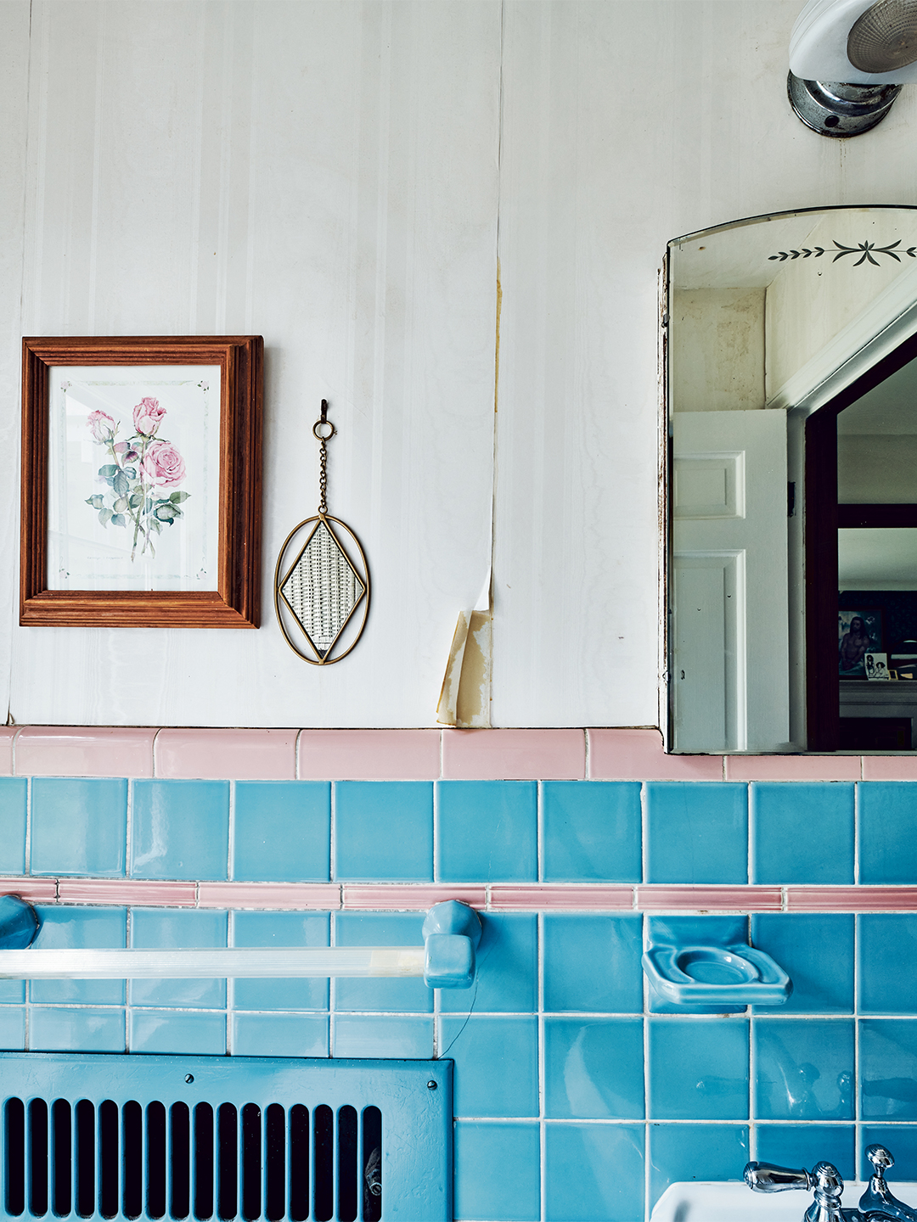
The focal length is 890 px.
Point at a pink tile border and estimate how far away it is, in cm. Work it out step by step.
Pixel: (410, 896)
Edges: (344, 897), (486, 894)
Size in the image = sqrt((486 - 344)^2 + (897 - 894)^2) = 142 px
Real size: about 15.1 cm
Depth = focal length * real size / size in the image = 890 * 15.1 / 142 = 94.6 cm
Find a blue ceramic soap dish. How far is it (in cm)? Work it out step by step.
Pixel: (716, 975)
Edges: (644, 968), (791, 983)
Size in the image = sqrt((791 - 644)^2 + (983 - 968)^2) = 148 px
Real size: about 14.5 cm
Depth = focal length * real size / size in the image = 890 * 14.5 / 148 = 87.2 cm
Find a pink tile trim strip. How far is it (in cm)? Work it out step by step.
Pixel: (368, 755)
Edges: (299, 755), (438, 754)
Size in the image = sqrt((438 - 299)^2 + (755 - 754)^2) = 139 px
Real size: about 14.9 cm
Depth = focal length * real size / size in the image = 890 * 14.9 / 139 = 95.4 cm
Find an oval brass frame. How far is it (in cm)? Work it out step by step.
Pixel: (361, 575)
Edges: (322, 665), (324, 513)
Size in the image = sqrt((324 - 322)^2 + (665 - 513)^2) = 152 px
Real size: about 16.5 cm
Depth = focal length * real size / size in the image = 890 * 16.5 / 152 = 96.6 cm
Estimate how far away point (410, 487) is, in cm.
97.0
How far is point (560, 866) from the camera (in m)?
0.940
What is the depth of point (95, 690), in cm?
98.3
